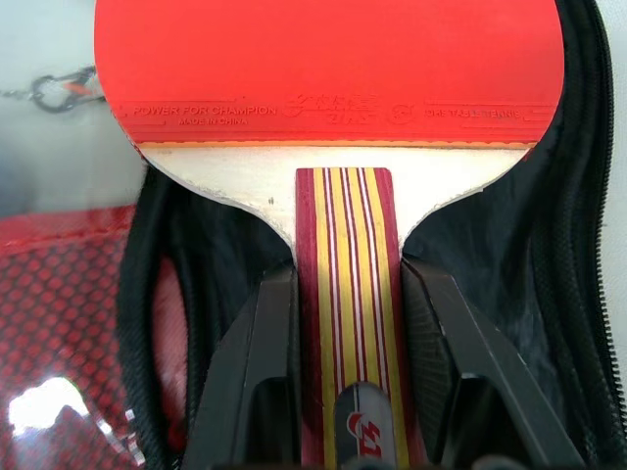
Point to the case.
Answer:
(549, 255)

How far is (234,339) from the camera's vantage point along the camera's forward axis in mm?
66

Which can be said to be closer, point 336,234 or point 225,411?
point 225,411

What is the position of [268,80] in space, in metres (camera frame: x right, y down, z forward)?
(-0.011, -0.041, 0.104)

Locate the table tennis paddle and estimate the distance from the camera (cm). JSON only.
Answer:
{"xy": [328, 88], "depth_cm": 10.6}

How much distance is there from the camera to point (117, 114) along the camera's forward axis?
0.334 feet

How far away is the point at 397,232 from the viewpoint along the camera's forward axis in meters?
0.090

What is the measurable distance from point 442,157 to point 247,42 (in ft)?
0.199

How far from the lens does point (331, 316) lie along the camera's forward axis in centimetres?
8.0

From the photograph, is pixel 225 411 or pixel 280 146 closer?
pixel 225 411

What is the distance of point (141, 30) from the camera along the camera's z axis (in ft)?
0.333

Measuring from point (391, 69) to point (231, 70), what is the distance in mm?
43

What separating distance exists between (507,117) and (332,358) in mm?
87

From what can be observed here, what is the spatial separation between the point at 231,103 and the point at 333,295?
0.059 metres

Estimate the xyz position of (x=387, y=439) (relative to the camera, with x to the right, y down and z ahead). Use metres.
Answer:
(0.015, 0.039, 0.072)

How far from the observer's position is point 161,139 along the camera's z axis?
0.329 ft

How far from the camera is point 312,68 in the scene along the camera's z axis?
0.104 metres

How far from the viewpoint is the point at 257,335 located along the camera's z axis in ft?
0.213
